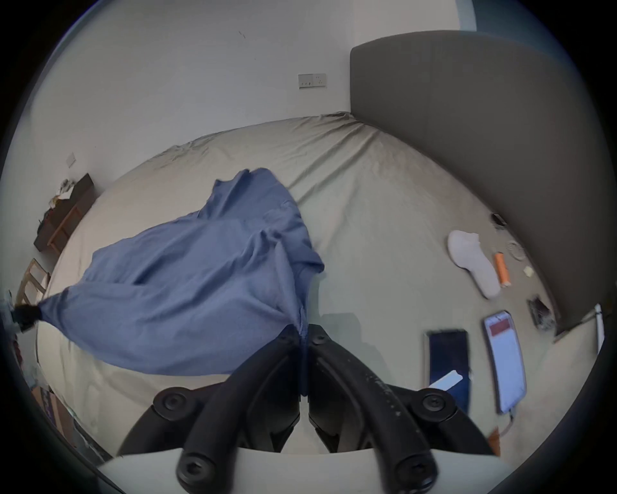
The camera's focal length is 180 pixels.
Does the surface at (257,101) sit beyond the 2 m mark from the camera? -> no
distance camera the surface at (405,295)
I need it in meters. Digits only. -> 0.222
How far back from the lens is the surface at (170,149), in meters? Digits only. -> 0.927
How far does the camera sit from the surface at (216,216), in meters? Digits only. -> 0.332
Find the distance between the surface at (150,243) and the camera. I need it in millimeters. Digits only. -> 284
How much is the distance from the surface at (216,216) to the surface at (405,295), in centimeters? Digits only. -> 35.8
